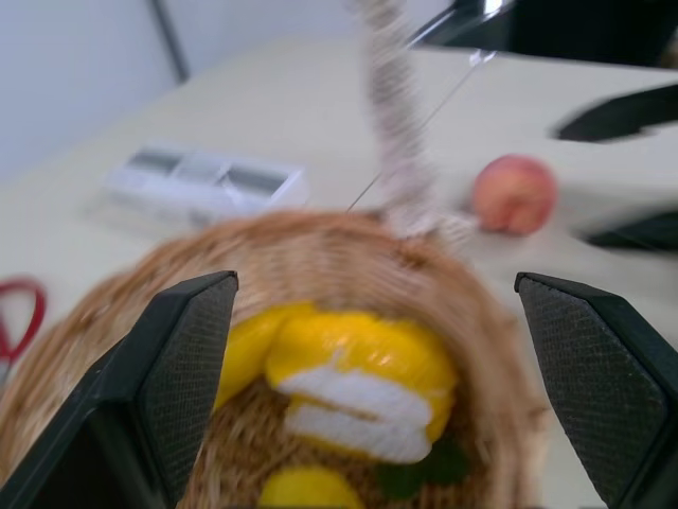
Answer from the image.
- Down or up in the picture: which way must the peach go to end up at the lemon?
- Down
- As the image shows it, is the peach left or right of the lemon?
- Right
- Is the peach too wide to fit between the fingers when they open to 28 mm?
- Yep
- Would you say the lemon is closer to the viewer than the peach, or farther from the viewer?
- Closer
